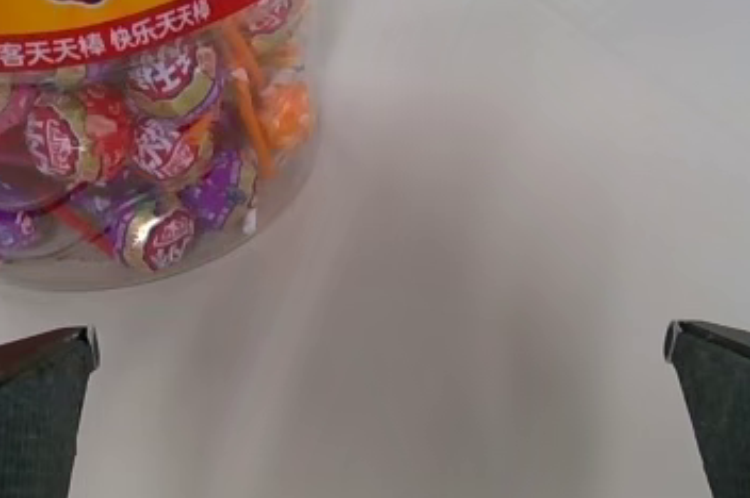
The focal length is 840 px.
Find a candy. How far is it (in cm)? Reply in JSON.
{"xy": [77, 133], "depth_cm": 20.0}
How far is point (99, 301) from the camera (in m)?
0.238
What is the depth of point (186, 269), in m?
0.241
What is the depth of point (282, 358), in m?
0.220
